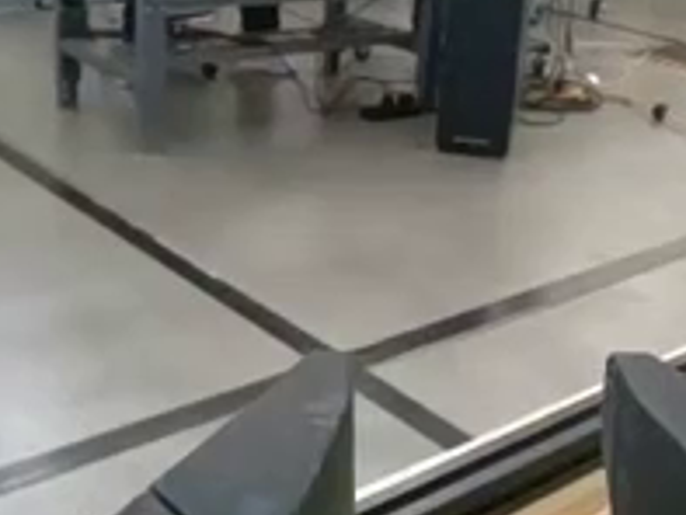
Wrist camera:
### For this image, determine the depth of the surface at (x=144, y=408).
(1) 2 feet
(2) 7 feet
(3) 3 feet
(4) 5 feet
2

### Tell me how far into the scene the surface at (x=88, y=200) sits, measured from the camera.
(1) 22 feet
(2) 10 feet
2

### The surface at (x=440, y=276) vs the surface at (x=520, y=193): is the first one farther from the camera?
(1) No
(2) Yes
1

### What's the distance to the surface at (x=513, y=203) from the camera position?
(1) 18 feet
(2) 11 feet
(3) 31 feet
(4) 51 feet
2

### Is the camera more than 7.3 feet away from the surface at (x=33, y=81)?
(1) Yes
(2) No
1

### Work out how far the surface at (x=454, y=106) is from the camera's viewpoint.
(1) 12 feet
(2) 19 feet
1

